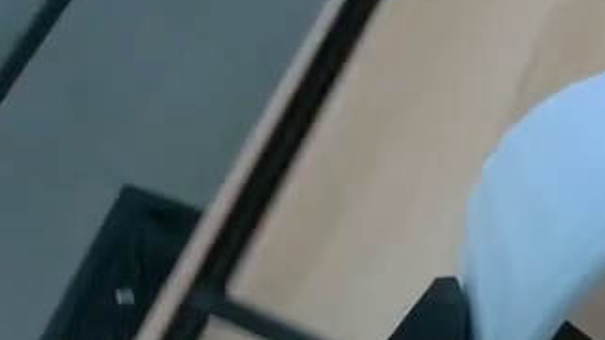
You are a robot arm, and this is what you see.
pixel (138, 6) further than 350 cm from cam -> no
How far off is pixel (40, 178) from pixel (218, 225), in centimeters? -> That's roughly 140 cm.
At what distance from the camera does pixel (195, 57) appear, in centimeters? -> 174 cm or so.
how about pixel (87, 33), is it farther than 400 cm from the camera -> no
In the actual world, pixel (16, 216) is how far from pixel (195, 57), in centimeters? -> Approximately 61 cm.
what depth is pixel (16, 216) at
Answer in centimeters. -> Maybe 171 cm.
